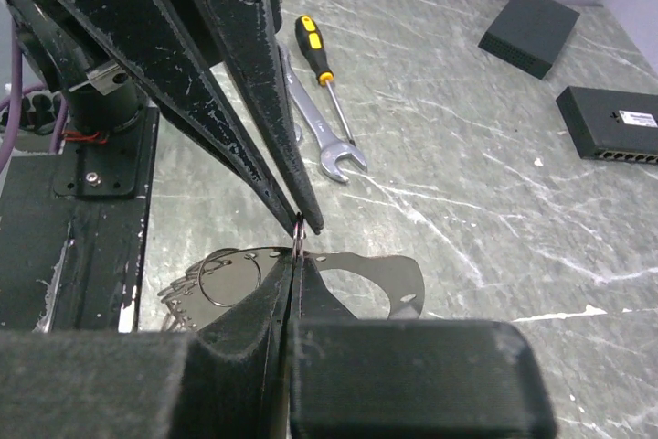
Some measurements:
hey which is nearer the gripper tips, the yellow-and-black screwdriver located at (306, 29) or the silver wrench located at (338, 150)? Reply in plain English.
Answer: closer: the silver wrench
